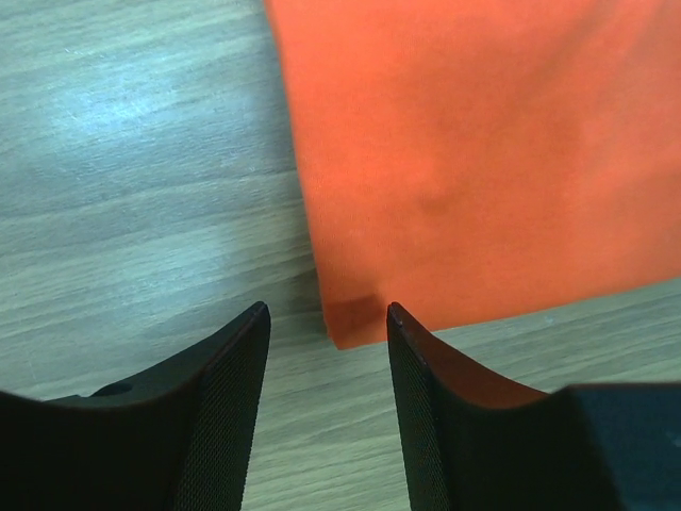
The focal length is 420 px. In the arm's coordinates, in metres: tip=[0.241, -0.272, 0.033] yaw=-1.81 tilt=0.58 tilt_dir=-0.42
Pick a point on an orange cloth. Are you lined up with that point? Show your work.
Orange cloth: at (487, 144)
Spot straight below the gripper: (323, 303)
Offset right in the image ≈ 0.057 m
Offset up in the image ≈ 0.057 m
Image right, in the arm's axes = (cos(yaw), sin(yaw)) = (cos(-1.81), sin(-1.81)) = (-0.237, -0.972)
Image up, in the arm's axes = (-sin(yaw), cos(yaw)) = (0.972, -0.237)
Move = offset right * image right + offset up * image up = 0.057 * (-0.237, -0.972) + 0.057 * (0.972, -0.237) = (0.042, -0.069) m
Goal = tip + move = (0.241, -0.272) + (0.042, -0.069) = (0.283, -0.341) m
Length of the move = sqrt(0.042^2 + (-0.069)^2) = 0.081 m
Lined up (within 0.02 m)? 0.081 >= 0.02, so no
